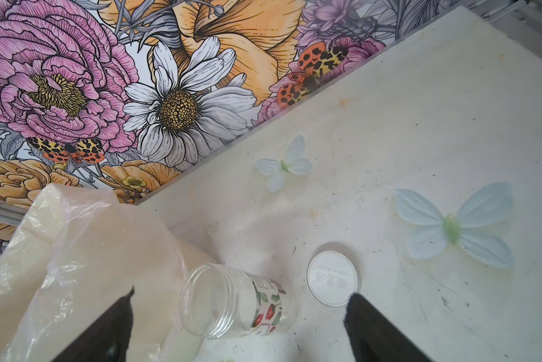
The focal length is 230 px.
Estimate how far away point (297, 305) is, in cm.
32.5
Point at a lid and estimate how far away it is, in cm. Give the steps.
Location: (331, 271)
Opposite edges: (317, 298), (346, 257)
Size in the image = √((346 − 317)² + (298 − 257)²) = 50 px
Physical size ≈ 6.5 cm
Distance from the camera = focal length × physical size ÷ size in the image = 230 × 6.5 ÷ 50 = 29.9 cm
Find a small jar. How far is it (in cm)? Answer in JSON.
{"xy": [233, 303], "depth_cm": 22.1}
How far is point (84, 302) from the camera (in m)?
0.203
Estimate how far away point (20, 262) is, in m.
0.337
